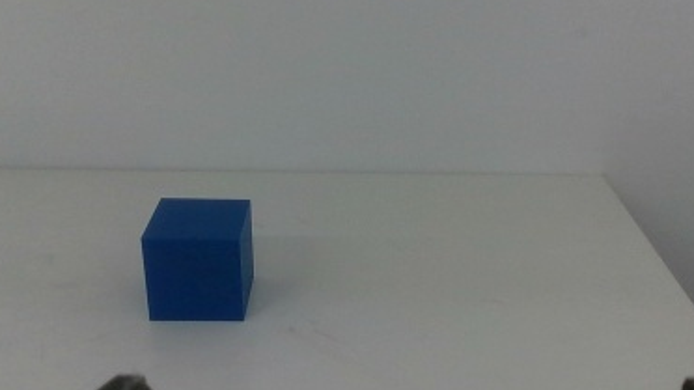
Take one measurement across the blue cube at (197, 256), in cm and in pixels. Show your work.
True size ≈ 6.6 cm
Opposite edges: (197, 200), (197, 318)
Apparent size = 318 - 200 = 118 px
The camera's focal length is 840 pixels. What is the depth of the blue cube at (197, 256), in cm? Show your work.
Depth = focal length * true size / apparent size = 840 * 6.6 / 118 = 47.0 cm
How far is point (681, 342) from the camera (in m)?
0.459
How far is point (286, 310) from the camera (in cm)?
48.1
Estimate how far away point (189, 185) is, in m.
0.639
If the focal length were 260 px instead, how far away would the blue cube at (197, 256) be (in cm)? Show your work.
Depth = focal length * true size / apparent size = 260 * 6.6 / 118 = 14.5 cm
